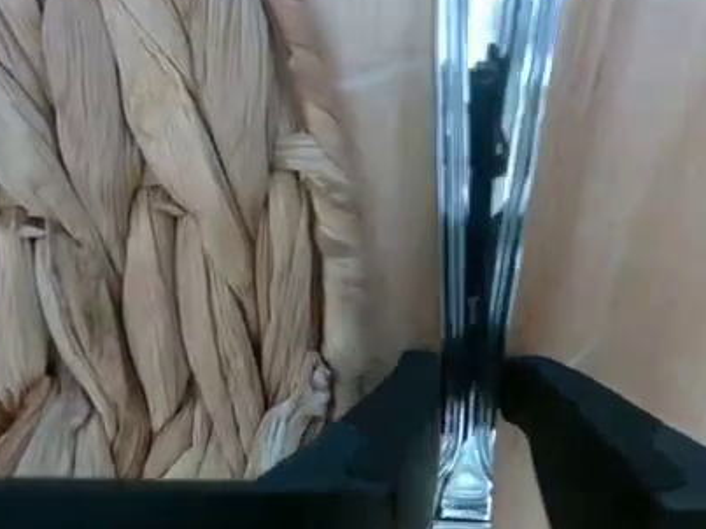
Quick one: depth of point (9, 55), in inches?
approx. 4.1 inches

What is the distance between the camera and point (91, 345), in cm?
approx. 12.0 centimeters

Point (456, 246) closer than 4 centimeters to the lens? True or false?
false

